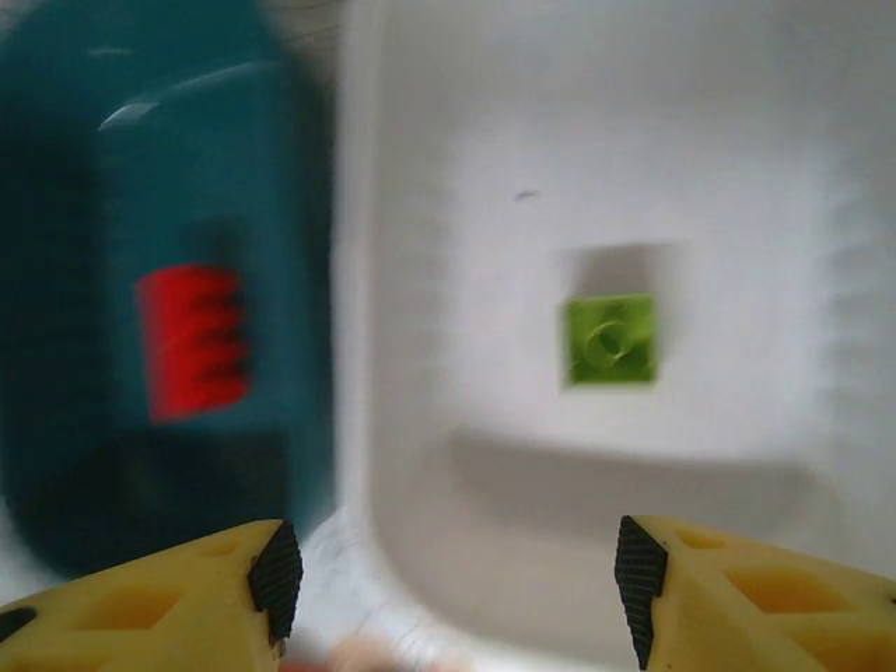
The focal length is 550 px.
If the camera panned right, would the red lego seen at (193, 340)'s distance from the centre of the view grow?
yes
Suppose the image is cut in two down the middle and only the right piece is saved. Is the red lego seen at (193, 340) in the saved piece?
no
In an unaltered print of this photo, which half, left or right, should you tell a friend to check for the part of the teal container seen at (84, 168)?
left
